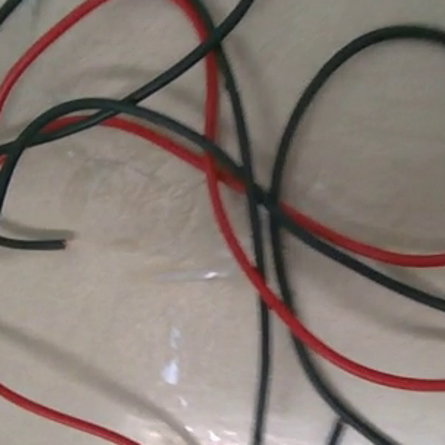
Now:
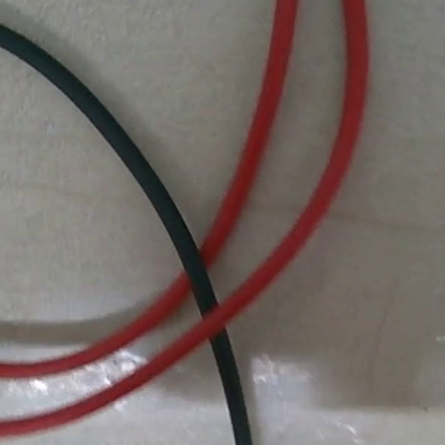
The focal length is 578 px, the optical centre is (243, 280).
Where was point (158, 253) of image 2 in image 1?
out of view
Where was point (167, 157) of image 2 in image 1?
out of view
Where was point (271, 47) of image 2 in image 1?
out of view
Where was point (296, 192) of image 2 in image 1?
out of view
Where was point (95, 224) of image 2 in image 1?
out of view
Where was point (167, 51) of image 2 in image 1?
out of view
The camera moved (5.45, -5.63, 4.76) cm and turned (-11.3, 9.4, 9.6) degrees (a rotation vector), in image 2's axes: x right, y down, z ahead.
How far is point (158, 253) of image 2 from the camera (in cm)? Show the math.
Same point in image 1: out of view, so can't triangulate
Depth ~ 10.0 cm
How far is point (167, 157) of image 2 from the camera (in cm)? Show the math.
Same point in image 1: out of view, so can't triangulate
Depth ~ 9.4 cm
